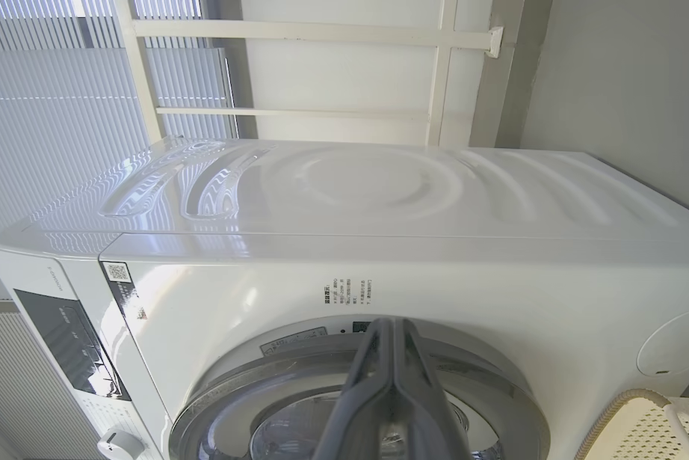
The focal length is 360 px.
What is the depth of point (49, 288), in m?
0.341
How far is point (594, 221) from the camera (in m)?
0.409
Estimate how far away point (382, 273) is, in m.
0.336
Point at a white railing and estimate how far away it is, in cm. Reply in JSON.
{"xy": [137, 28], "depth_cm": 81.3}
